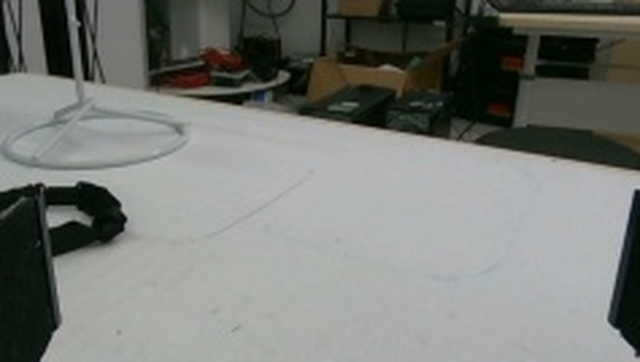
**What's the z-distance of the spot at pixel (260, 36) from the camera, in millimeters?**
3443

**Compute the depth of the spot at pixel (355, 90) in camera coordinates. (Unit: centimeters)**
196.6

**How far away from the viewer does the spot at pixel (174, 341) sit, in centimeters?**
21.4

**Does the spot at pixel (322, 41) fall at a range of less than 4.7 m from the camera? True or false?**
True

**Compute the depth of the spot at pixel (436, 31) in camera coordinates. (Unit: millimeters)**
3089

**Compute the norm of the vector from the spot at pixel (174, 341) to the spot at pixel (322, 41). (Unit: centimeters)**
330.0

